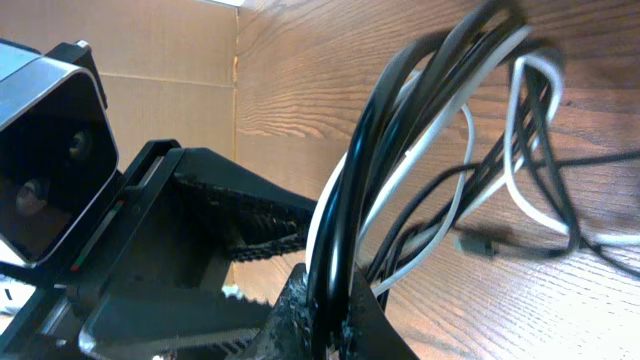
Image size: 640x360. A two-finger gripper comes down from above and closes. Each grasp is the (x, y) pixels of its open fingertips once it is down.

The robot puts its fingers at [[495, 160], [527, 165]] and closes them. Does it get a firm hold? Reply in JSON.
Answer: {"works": true}

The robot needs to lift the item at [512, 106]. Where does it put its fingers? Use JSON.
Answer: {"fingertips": [[498, 127], [526, 126]]}

